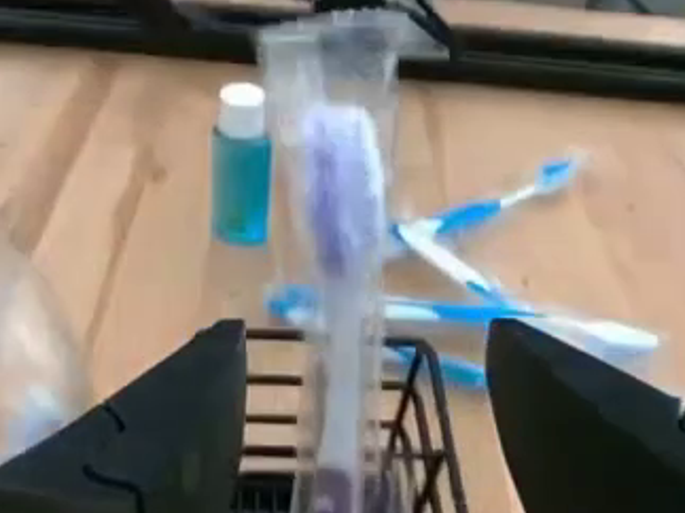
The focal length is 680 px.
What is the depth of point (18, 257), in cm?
35.7
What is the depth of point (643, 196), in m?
0.45
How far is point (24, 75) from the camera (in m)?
0.49
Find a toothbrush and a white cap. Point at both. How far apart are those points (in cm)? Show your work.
Toothbrush: at (609, 340), depth ≈ 33.0 cm
White cap: at (242, 96), depth ≈ 33.5 cm
Offset across the image ≈ 21.4 cm
Depth offset = 33.5 - 33.0 = 0.5 cm
Straight-line distance = √(offset across the image² + depth offset²) = √(21.4² + 0.5²) = 21.4 cm
